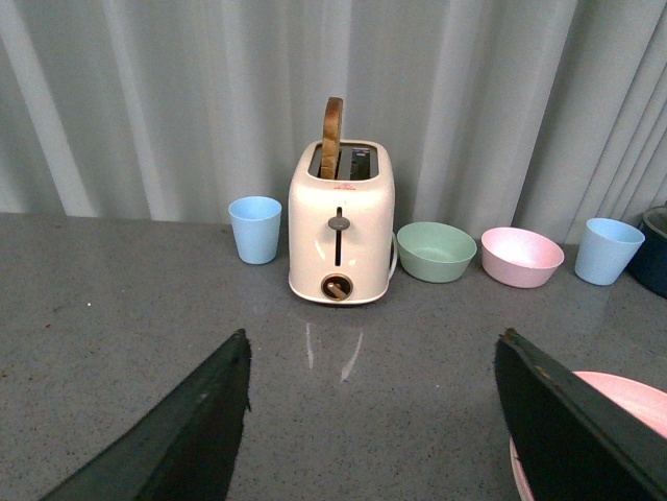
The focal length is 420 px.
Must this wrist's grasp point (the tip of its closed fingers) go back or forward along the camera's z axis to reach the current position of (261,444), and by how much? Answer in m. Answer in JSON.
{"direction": "forward", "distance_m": 0.281}

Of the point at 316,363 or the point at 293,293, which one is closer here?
the point at 316,363

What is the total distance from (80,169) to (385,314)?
0.563 metres

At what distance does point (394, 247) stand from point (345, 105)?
0.230m

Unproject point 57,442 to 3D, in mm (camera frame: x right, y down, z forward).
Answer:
(-251, 169, 376)

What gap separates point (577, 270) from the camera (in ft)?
2.146

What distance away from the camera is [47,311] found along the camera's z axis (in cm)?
53.1

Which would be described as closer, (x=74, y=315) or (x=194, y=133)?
(x=74, y=315)

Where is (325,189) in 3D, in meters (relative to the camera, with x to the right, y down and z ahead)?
(-0.009, -0.077, 0.477)

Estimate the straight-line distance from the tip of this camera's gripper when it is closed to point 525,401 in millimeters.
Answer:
36

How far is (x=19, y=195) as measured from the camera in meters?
0.746

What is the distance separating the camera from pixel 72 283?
0.583 metres

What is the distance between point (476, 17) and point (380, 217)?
323 mm

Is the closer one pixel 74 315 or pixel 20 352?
pixel 20 352

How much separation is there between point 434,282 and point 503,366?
533mm

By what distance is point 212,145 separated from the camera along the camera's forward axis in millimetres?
685

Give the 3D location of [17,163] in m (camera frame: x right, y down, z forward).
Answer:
(-0.550, -0.163, 0.717)

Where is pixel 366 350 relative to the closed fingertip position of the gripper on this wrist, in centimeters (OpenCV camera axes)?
(3.1, 8.9, 39.3)

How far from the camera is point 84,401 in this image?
416mm

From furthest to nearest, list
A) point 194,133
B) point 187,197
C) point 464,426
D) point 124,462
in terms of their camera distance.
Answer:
point 187,197 → point 194,133 → point 464,426 → point 124,462

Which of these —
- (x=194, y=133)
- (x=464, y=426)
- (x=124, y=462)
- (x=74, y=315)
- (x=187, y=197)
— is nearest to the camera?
(x=124, y=462)

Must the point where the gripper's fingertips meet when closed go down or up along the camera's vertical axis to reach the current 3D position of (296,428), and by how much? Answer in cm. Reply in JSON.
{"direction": "down", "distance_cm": 14.3}

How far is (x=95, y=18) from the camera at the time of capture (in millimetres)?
579

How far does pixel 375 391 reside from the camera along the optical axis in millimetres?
441

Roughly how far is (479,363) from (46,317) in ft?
1.762

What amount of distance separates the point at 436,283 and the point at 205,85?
459 mm

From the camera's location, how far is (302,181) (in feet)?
1.624
